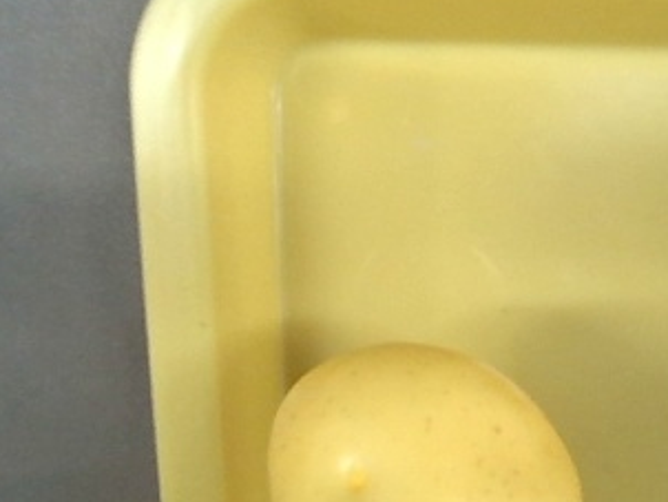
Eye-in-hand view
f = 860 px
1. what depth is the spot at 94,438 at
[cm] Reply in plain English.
In this image, the depth of the spot at 94,438 is roughly 23.2 centimetres.
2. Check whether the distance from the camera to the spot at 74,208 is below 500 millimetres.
yes
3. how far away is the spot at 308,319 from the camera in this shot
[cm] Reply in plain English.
Along the camera's viewing axis, the spot at 308,319 is 21.9 centimetres out.
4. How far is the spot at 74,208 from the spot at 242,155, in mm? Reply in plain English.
As the crow flies, the spot at 74,208 to the spot at 242,155 is 45 millimetres.
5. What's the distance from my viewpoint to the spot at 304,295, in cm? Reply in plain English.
Along the camera's viewing axis, the spot at 304,295 is 21.8 centimetres out.
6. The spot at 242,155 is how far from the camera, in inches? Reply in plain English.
The camera sees the spot at 242,155 at a depth of 8.3 inches.
